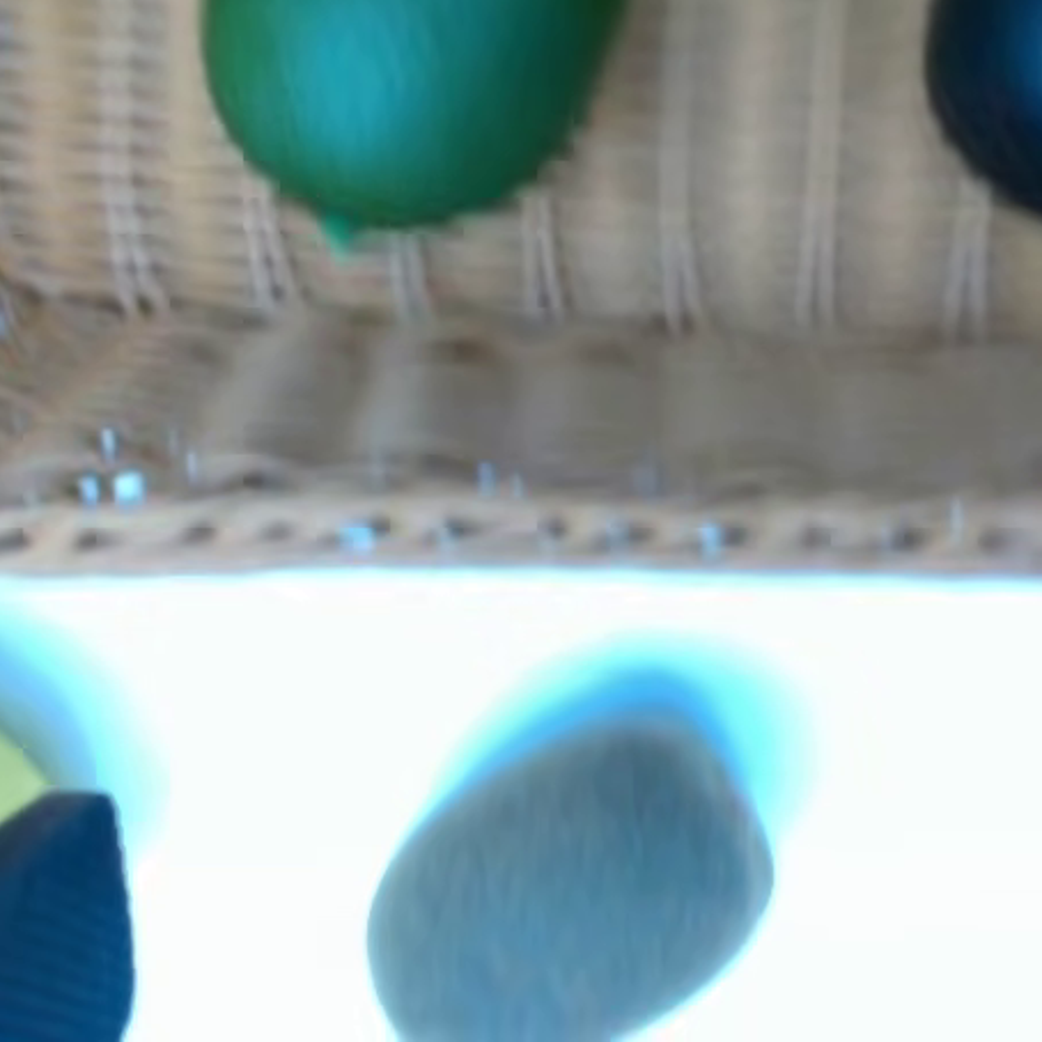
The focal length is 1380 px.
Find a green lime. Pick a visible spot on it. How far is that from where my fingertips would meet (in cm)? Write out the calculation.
Where the fingertips would meet: at (662, 854), depth ≈ 12.0 cm
Green lime: at (398, 79), depth ≈ 18.9 cm
Ahead = object depth − fingertip depth = 18.9 − 12.0 = 6.9 cm
Right of the fingertips ≈ -3.3 cm
Down from the fingertips ≈ -8.8 cm
Total distance = √(ahead² + right² + down²) = √(6.9² + (-3.3)² + (-8.8)²) = 11.7 cm
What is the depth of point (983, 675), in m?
0.276
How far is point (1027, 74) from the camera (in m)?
0.192
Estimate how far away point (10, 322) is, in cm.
24.9
